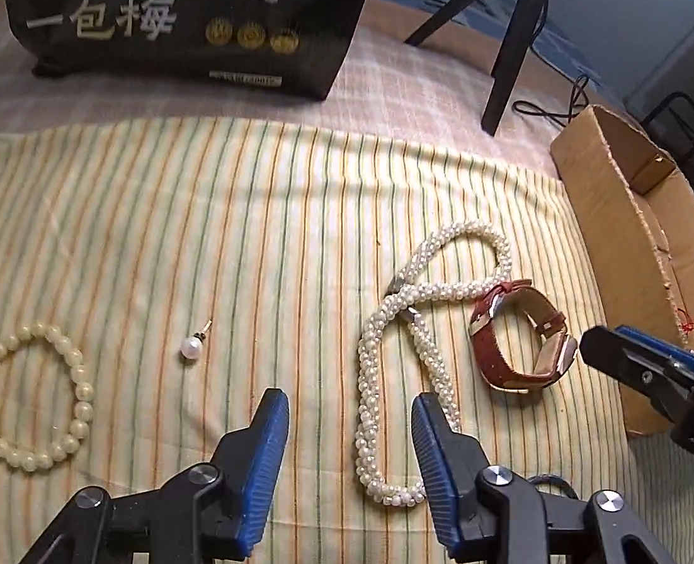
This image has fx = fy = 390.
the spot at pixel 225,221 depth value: 0.174 metres.
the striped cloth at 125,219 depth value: 0.159 metres.
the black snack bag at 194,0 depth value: 0.167 metres.
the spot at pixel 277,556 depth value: 0.119 metres.
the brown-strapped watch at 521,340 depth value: 0.197 metres.
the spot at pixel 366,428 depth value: 0.150 metres.
